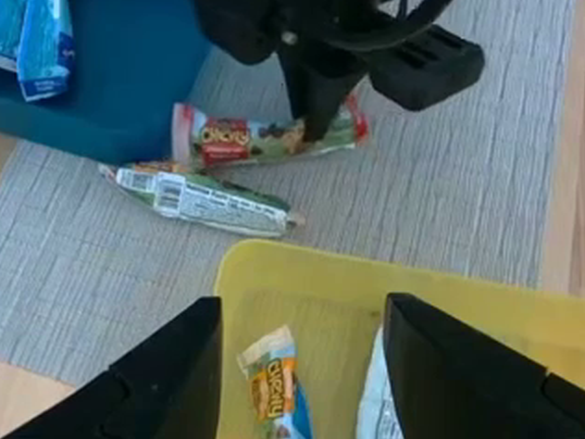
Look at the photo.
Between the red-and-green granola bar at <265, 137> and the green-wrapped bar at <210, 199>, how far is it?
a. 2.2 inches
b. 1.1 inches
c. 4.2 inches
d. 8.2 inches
a
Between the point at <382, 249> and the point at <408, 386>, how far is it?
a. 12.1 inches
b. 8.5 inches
a
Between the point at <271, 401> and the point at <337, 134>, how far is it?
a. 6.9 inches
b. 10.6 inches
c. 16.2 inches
a
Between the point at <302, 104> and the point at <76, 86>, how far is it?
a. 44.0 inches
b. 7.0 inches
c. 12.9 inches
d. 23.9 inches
b
